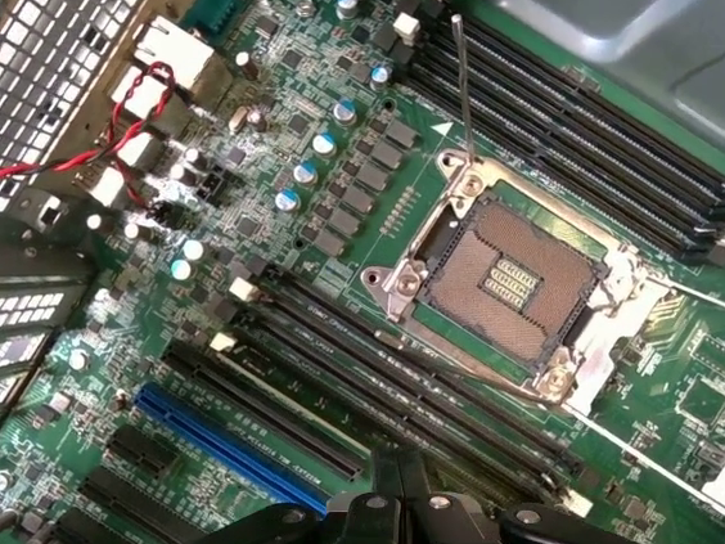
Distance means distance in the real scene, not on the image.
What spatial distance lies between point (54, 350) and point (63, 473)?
51 millimetres

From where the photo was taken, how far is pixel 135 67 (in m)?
0.18

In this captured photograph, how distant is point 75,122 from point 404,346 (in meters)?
0.14

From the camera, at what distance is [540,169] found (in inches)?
7.98

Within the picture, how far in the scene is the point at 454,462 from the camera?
0.20 meters

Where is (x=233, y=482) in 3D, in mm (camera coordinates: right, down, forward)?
(-53, 86, 205)

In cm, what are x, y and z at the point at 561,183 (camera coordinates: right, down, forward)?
(8.0, -3.6, 20.3)

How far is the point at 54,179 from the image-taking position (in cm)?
17.8

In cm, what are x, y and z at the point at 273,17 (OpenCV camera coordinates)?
(-3.7, -10.4, 20.5)

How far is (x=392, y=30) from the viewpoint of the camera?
0.649 ft

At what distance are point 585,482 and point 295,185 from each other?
0.16 m

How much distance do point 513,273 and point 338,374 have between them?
81 mm

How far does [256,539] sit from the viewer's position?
0.09 metres

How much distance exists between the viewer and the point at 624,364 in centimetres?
20.5

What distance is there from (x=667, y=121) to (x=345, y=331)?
156 mm

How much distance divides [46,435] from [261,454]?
0.09m

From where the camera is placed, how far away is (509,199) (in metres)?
0.20

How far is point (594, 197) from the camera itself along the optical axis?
0.20 meters
